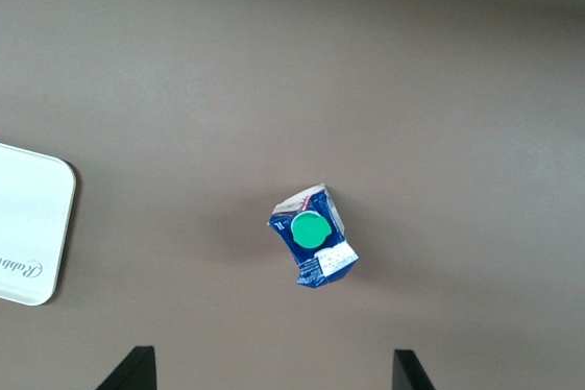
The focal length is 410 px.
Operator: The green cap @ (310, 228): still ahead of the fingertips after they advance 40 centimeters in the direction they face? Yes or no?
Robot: no
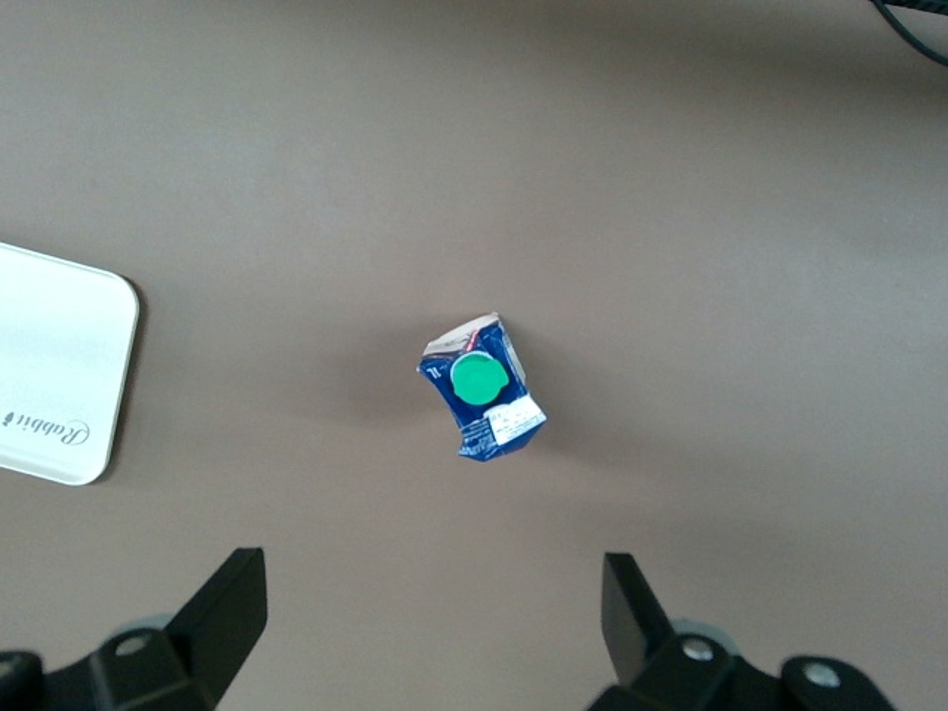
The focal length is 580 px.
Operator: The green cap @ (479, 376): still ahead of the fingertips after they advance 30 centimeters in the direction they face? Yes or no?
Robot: no
